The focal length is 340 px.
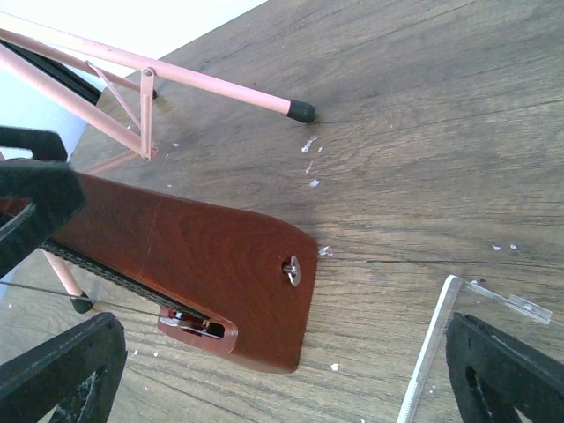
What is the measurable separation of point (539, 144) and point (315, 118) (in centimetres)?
18.9

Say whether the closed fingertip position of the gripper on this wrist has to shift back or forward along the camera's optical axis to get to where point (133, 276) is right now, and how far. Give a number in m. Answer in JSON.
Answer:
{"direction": "forward", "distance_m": 0.074}

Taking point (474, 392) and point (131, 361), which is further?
point (131, 361)

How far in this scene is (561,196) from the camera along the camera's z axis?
7.77 inches

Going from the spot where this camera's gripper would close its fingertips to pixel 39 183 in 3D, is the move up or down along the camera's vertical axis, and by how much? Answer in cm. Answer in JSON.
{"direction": "up", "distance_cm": 4.3}

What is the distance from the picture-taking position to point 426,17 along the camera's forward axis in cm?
31.5

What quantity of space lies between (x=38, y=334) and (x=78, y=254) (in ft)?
1.465

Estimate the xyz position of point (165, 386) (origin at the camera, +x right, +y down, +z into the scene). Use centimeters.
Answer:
(-10.5, 16.0, 31.1)

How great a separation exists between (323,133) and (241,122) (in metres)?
0.127

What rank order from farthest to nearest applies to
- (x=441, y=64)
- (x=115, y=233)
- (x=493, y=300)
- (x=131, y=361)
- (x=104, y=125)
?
(x=104, y=125)
(x=131, y=361)
(x=441, y=64)
(x=493, y=300)
(x=115, y=233)

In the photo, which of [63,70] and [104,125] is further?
[63,70]

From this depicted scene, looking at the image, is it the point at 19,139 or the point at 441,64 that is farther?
the point at 441,64

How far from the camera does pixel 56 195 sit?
0.354 feet

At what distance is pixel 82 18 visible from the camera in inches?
24.51

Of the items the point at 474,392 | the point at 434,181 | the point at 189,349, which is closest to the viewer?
the point at 474,392

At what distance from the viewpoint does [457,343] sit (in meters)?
0.088

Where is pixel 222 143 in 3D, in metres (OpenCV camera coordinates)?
(-0.071, -0.083, 0.420)

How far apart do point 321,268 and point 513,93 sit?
7.30 inches

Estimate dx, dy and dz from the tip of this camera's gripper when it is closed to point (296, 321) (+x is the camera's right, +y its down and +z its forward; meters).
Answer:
(0.010, 0.045, 0.153)

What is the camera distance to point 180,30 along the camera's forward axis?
1.973 feet

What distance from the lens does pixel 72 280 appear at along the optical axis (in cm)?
41.1

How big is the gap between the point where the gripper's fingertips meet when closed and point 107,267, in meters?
0.109

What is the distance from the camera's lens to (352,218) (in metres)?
0.272

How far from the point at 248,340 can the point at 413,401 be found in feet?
0.333

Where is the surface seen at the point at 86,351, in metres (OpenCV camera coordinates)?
(-0.044, 0.032, 0.077)

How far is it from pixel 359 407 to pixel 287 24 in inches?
17.32

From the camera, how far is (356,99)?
0.323 m
